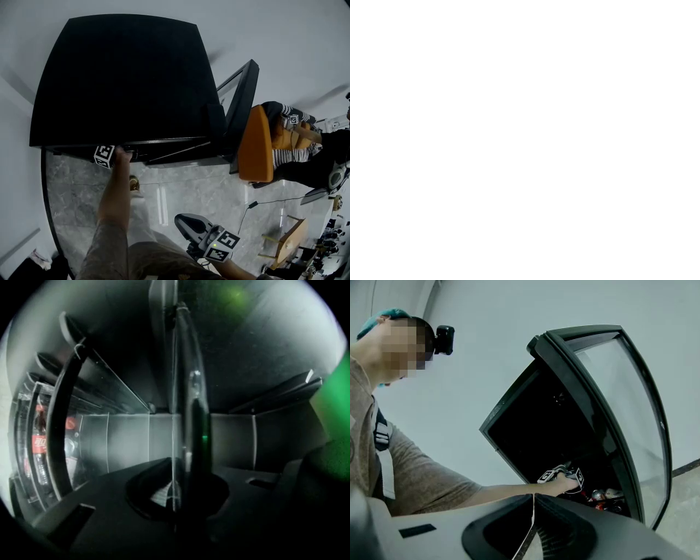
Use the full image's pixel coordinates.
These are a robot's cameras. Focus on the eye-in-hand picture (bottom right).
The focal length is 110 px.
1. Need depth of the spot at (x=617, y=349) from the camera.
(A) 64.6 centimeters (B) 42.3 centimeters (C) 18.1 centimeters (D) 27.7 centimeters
D
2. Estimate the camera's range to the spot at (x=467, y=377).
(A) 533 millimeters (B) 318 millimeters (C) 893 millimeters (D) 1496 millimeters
C
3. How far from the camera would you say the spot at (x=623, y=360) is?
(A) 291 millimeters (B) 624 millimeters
A
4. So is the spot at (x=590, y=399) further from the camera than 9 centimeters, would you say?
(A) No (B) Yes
B
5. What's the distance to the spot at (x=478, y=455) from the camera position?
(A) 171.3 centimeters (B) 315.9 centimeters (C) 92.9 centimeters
C
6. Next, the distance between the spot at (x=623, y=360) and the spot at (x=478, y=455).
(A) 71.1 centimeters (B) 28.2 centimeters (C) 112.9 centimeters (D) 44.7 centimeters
C
